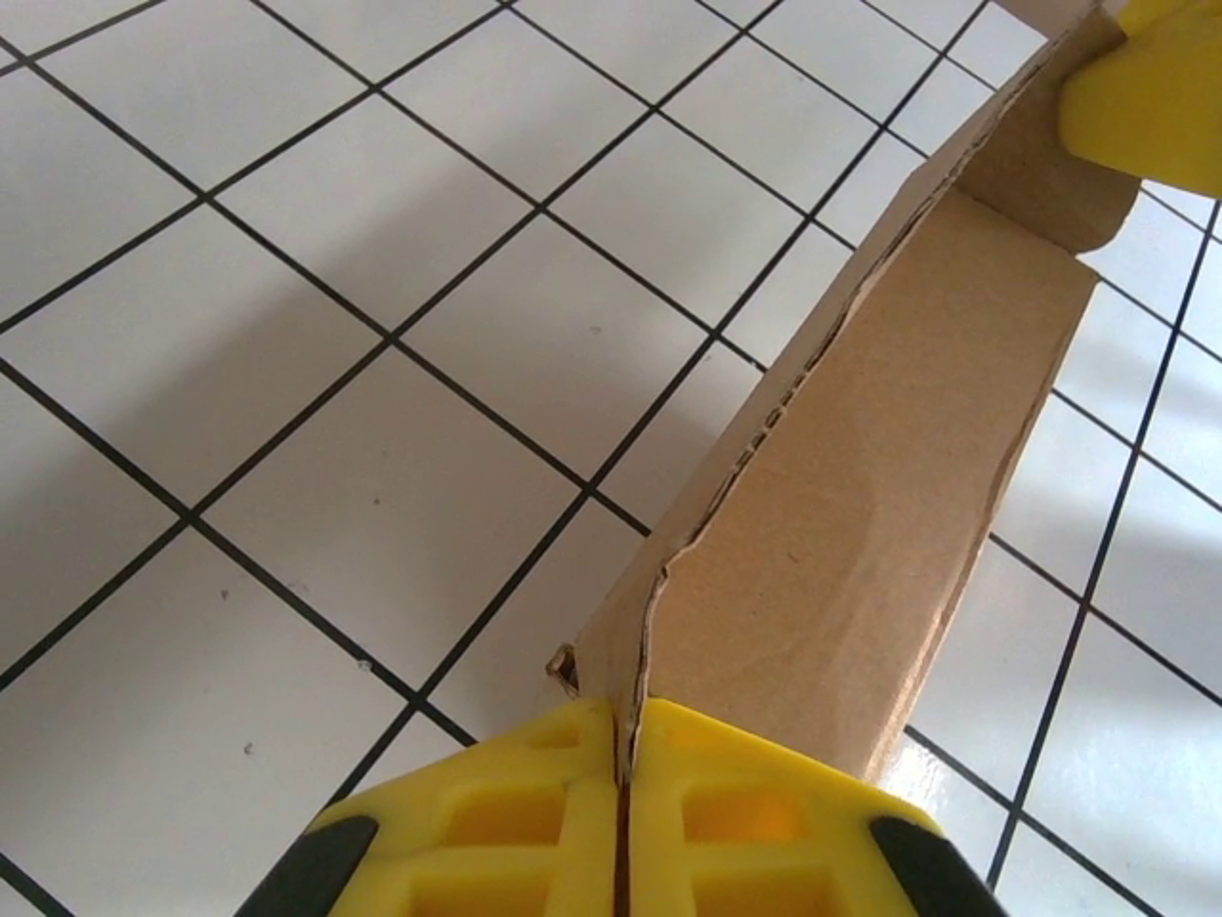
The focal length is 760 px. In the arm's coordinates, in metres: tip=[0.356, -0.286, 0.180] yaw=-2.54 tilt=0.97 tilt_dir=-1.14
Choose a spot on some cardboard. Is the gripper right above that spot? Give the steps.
Cardboard: pixel (898, 497)
Going straight down, the gripper lands at: (488, 812)
Offset right in the image ~ 0.056 m
Offset up in the image ~ 0.045 m
Image right, in the arm's axes = (cos(yaw), sin(yaw)) = (cos(-2.54), sin(-2.54)) = (-0.824, -0.566)
Image up, in the arm's axes = (-sin(yaw), cos(yaw)) = (0.566, -0.824)
Move = offset right * image right + offset up * image up = 0.056 * (-0.824, -0.566) + 0.045 * (0.566, -0.824) = (-0.021, -0.069) m
Goal = tip + move = (0.356, -0.286) + (-0.021, -0.069) = (0.335, -0.355) m
Distance to move = sqrt((-0.021)**2 + (-0.069)**2) = 0.072 m
Lined up (within 0.02 m)? 0.072 >= 0.02, so no
